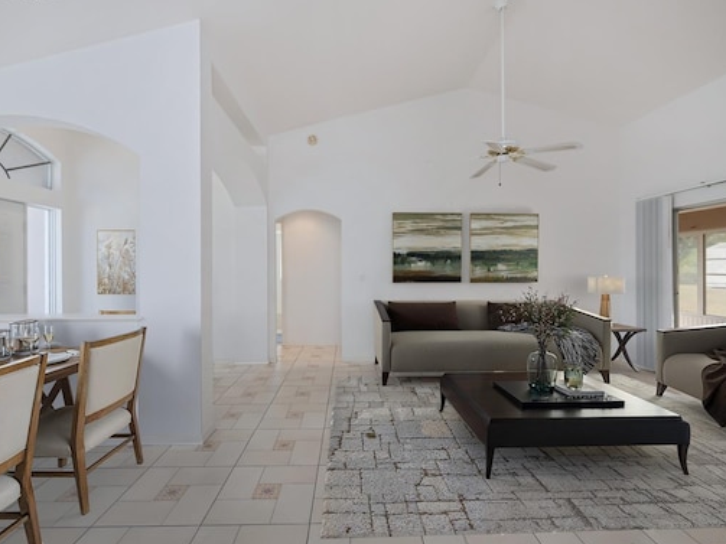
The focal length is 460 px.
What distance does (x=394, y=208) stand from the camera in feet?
20.6

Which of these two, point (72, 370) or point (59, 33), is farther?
point (59, 33)

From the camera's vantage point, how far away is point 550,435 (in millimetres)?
2660

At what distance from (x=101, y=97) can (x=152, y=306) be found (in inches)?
60.4

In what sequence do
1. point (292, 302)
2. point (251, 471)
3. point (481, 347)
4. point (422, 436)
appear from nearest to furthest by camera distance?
point (251, 471)
point (422, 436)
point (481, 347)
point (292, 302)

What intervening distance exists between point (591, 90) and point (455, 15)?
2289 millimetres

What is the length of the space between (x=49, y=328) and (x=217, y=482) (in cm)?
143

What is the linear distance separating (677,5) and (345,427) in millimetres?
4322

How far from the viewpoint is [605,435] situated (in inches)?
106

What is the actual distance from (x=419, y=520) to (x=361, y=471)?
0.62 meters

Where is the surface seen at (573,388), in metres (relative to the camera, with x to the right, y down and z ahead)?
(1.44, 0.80, 3.16)

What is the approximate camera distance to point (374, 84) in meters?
5.38

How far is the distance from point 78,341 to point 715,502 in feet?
13.2

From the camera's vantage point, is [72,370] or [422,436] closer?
[72,370]

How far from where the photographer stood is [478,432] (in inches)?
111

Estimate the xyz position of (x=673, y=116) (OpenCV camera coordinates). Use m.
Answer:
(3.52, -1.77, 5.31)

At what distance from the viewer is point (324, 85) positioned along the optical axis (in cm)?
504

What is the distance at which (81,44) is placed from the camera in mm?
3180

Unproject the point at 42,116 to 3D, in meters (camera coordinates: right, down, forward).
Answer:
(-2.27, -1.10, 3.22)

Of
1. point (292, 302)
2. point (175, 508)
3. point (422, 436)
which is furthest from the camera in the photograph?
point (292, 302)

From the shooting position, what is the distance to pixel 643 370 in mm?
5641

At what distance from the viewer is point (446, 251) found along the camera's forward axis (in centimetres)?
622

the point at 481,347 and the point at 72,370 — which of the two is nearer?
the point at 72,370
